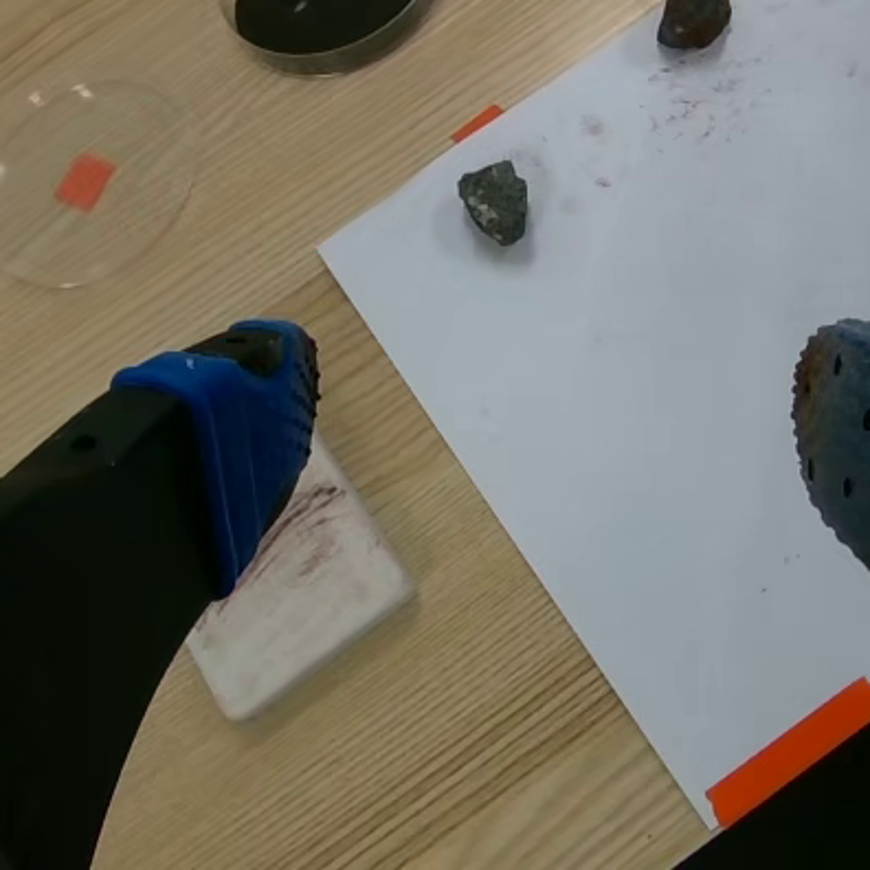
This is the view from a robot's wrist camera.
[INFO] the rock located at x=495, y=194 grip opening: 0.020 metres
[INFO] sensor-to-rock located at x=495, y=194 distance: 0.271 metres
